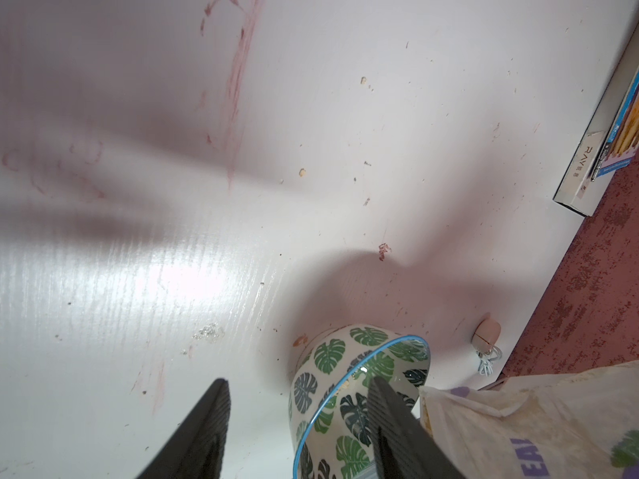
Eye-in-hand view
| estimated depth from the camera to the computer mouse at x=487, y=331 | 41.7 centimetres |
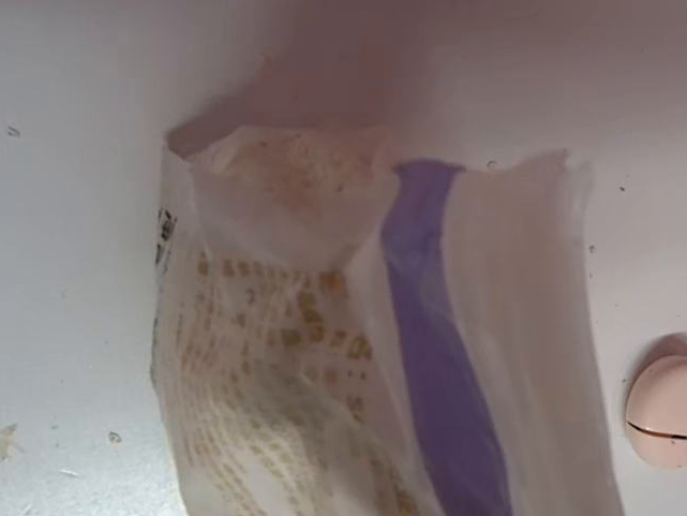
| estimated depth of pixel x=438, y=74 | 27.2 centimetres |
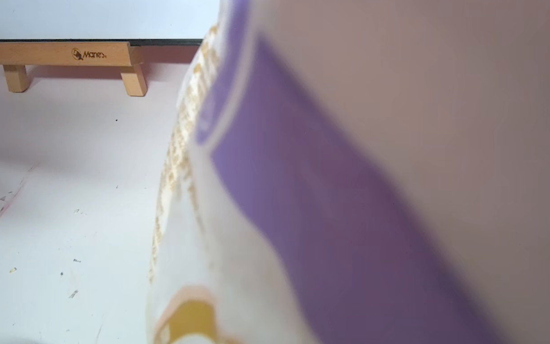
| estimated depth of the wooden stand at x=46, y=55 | 28.9 centimetres |
